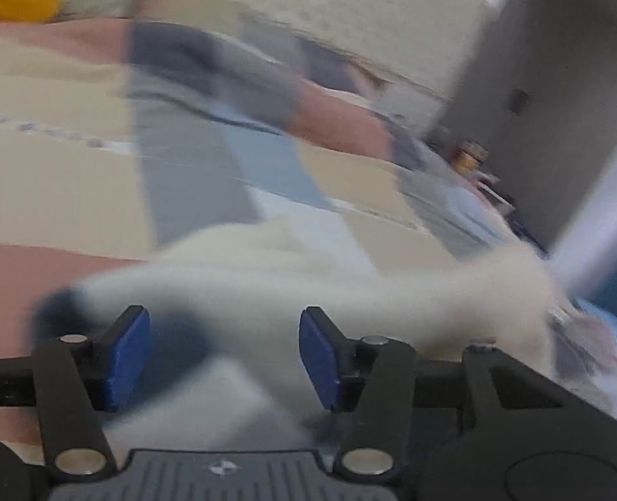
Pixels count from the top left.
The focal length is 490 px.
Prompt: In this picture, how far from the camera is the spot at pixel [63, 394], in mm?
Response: about 74 mm

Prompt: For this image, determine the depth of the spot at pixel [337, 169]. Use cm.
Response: about 81.1 cm

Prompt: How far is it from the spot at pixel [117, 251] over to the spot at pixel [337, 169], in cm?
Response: about 48.8 cm

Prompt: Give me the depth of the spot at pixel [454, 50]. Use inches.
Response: about 49.6 in

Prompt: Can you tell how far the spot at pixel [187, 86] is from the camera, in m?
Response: about 0.733 m

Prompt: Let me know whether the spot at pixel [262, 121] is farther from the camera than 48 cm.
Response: yes

